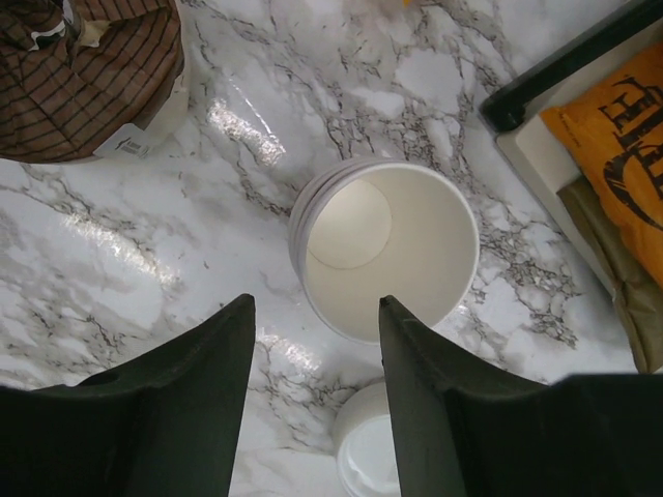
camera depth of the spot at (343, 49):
28.7 centimeters
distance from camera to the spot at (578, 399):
3.4 centimeters
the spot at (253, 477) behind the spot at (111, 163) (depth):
8.1 centimeters
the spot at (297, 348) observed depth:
33.2 centimeters
